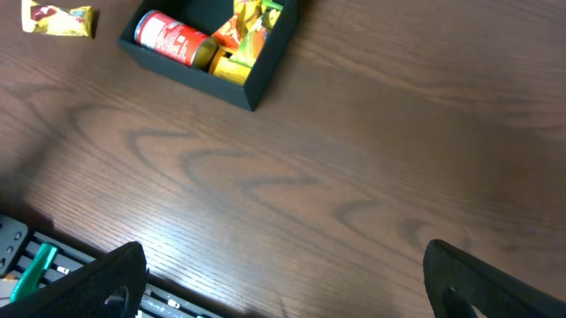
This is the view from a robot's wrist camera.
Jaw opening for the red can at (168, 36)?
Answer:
51 mm
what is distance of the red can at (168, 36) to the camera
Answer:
394 mm
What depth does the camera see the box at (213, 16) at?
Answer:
478 mm
